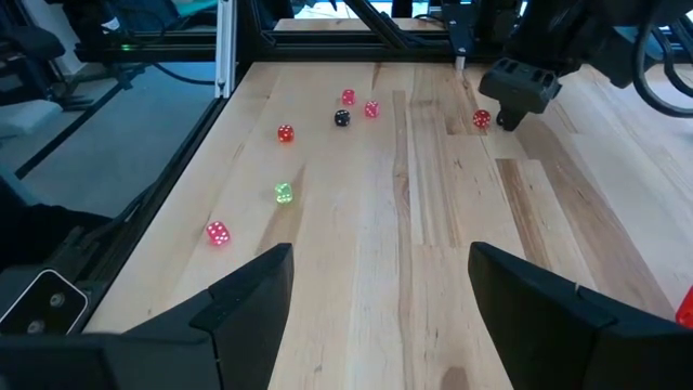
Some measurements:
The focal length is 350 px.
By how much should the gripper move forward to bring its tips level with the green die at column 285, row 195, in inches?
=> 7.9 in
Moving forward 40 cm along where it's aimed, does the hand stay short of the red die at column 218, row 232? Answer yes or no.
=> no
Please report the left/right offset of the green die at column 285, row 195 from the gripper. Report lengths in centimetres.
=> 7.2 cm to the left
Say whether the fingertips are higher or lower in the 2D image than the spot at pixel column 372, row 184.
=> lower
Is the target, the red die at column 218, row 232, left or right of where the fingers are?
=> left
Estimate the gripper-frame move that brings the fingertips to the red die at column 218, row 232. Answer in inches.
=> 4.7 in to the left, then 2.8 in down, then 6.2 in forward
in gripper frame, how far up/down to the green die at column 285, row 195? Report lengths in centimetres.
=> 5.6 cm down
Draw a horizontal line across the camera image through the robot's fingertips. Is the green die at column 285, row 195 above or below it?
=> above
